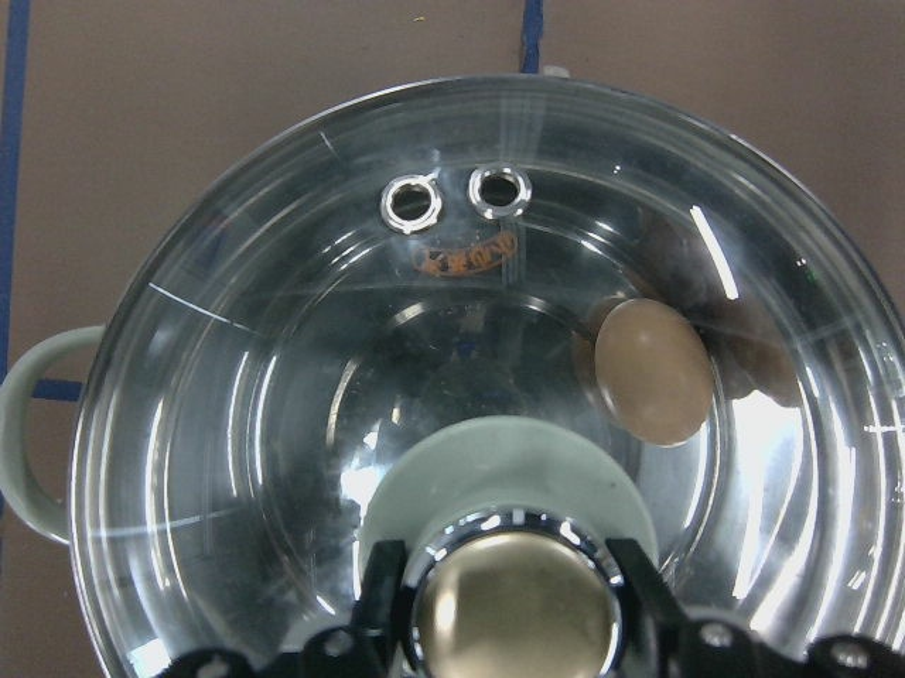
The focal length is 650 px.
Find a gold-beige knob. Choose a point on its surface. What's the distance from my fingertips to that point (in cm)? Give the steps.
Where the fingertips would meet: pixel (505, 580), depth ≈ 16.0 cm
Gold-beige knob: pixel (512, 608), depth ≈ 12.9 cm
Ahead = object depth - fingertip depth = 12.9 - 16.0 = -3.1 cm
Right of the fingertips ≈ -0.1 cm
Down from the fingertips ≈ -0.6 cm
Straight-line distance = sqrt(ahead^2 + right^2 + down^2) = sqrt((-3.1)^2 + (-0.1)^2 + (-0.6)^2) = 3.2 cm
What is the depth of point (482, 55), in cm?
31.1
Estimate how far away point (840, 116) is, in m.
0.314
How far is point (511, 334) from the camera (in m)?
0.284
